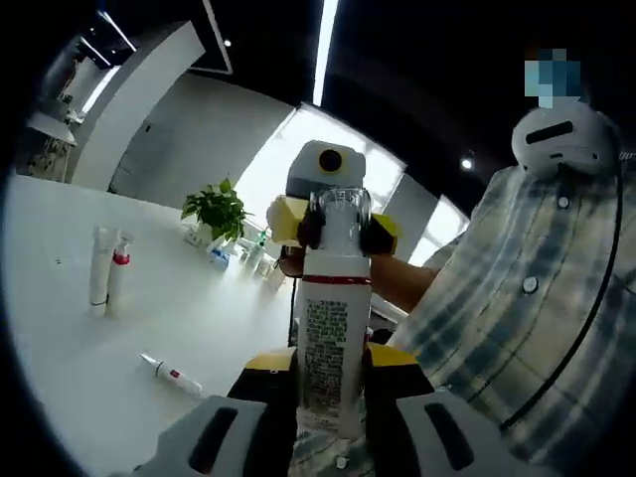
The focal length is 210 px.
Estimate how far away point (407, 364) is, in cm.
8.1
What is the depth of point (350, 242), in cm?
9.5
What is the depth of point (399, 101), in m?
1.884
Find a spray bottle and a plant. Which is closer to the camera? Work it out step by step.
Spray bottle: at (334, 295), depth ~ 9.3 cm
Plant: at (217, 208), depth ~ 93.7 cm
Comparison: 9.3 < 93.7
Closer: spray bottle
